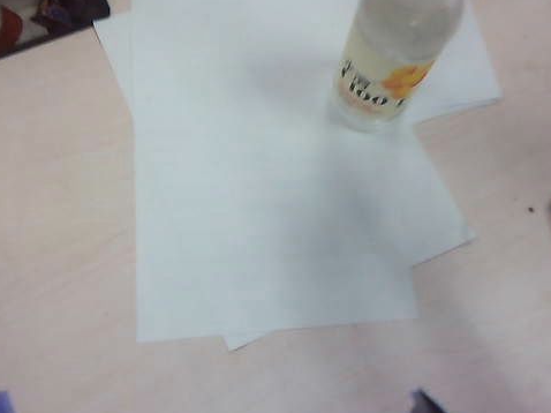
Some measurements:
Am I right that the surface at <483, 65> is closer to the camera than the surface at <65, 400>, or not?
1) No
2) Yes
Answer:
1
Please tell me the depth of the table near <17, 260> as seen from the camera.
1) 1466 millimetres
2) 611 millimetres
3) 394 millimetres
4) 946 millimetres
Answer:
3
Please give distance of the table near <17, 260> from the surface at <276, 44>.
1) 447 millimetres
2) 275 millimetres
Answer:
2
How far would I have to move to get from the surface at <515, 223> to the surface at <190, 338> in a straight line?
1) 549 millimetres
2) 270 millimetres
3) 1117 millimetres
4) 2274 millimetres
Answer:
2
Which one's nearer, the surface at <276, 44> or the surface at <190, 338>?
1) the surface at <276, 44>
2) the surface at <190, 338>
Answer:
2
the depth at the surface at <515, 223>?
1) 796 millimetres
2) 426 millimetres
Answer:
2
